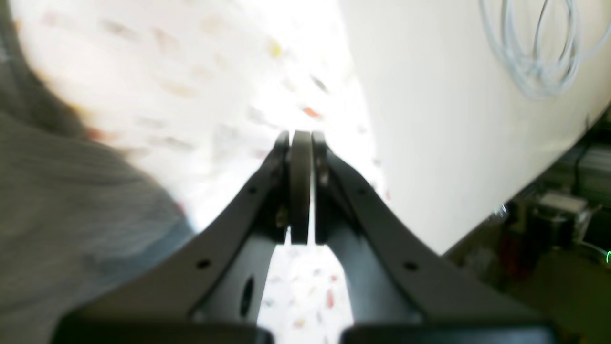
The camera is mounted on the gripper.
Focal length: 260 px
pixel (253, 91) depth from viewpoint - 17 cm.
pixel (593, 51) depth (from camera) - 37 cm.
pixel (63, 100) distance from lens - 13 cm.
depth offset pixel (606, 67) relative to pixel (56, 290) - 26 cm.
pixel (99, 13) z-depth - 13 cm.
estimated depth of pixel (10, 214) - 13 cm.
Euclidean distance pixel (10, 214) to pixel (606, 67) - 71 cm.
